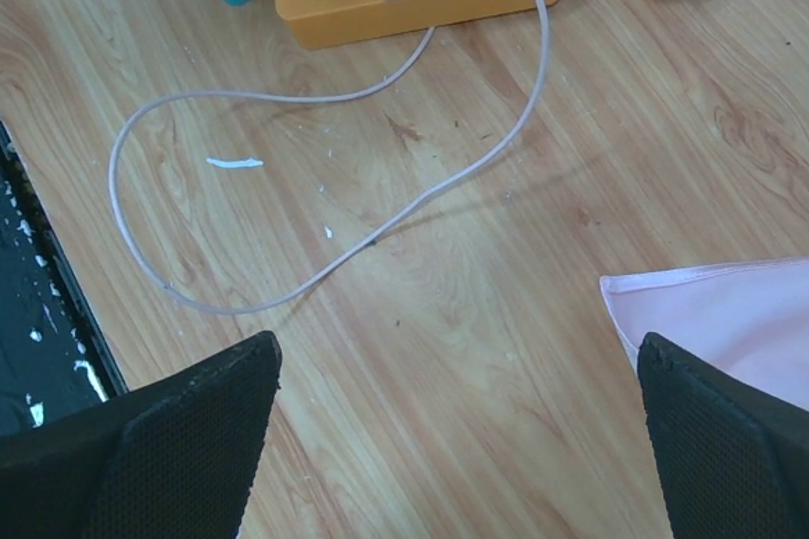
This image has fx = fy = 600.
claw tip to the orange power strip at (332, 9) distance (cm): 24.7
